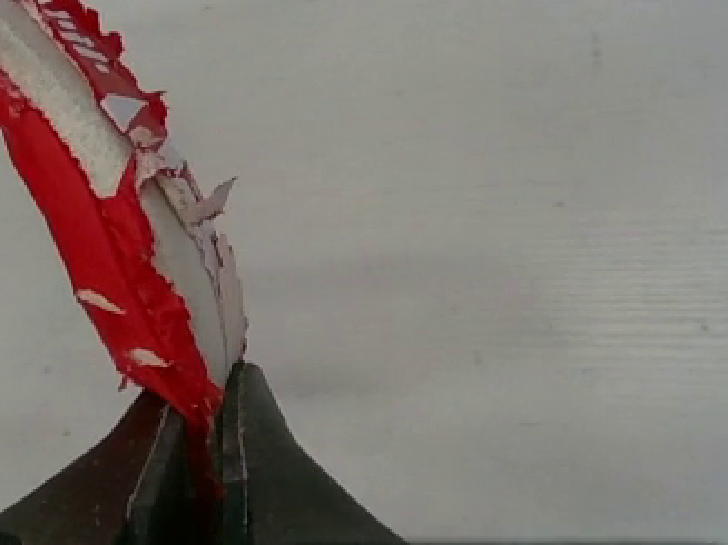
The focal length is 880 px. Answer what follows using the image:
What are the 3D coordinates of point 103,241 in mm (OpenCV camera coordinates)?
(-35, -4, 115)

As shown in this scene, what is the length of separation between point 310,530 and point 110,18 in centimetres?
41.2

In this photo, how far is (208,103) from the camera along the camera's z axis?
1.357ft

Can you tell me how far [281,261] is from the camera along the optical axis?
0.39 metres

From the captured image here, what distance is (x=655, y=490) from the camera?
1.082ft

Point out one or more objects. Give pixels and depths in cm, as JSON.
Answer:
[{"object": "headband", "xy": [94, 187], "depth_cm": 11.5}]

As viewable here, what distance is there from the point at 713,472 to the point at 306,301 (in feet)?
0.56

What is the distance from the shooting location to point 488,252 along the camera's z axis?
36.0 cm

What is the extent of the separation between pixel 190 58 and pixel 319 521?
37.1 cm

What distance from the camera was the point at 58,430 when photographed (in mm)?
423

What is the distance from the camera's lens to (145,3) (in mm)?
433

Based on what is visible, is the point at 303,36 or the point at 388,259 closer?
the point at 388,259

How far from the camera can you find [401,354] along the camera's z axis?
1.206 ft

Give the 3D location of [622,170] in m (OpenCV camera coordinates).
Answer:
(0.097, -0.039, 0.346)

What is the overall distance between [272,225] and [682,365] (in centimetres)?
17.7

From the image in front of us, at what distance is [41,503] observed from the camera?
82 mm

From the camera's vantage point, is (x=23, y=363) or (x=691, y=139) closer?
(x=691, y=139)
